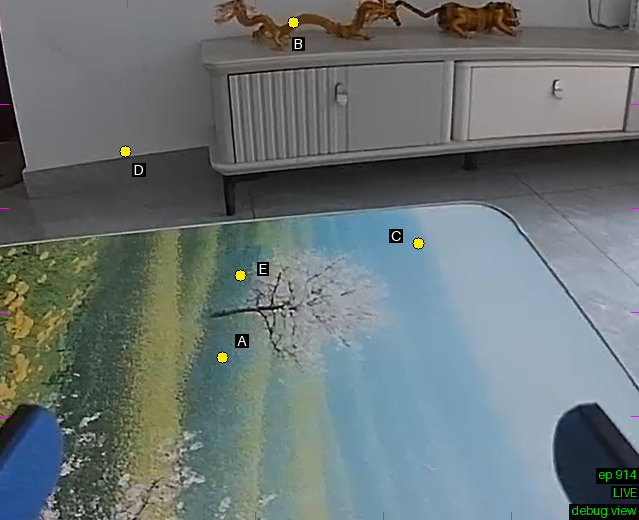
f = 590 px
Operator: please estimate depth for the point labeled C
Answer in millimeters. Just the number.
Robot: 468
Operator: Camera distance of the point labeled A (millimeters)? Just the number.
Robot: 362
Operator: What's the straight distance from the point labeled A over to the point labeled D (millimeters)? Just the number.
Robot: 1460
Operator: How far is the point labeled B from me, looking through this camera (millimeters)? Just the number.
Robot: 1472
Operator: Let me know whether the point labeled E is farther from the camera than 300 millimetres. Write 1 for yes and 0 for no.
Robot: 1
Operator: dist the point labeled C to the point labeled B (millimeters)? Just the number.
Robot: 1186
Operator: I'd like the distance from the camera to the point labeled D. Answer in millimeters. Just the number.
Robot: 1673
